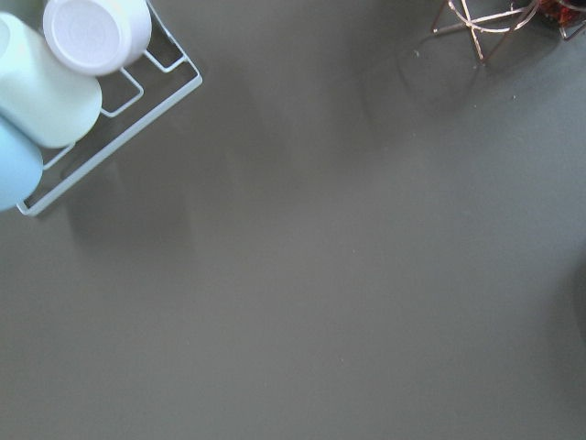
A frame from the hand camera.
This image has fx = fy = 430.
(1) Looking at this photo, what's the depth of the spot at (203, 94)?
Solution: 0.448 metres
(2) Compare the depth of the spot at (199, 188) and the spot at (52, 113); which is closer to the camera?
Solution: the spot at (52, 113)
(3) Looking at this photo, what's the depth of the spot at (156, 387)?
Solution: 0.418 metres
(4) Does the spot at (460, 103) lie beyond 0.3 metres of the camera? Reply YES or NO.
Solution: YES
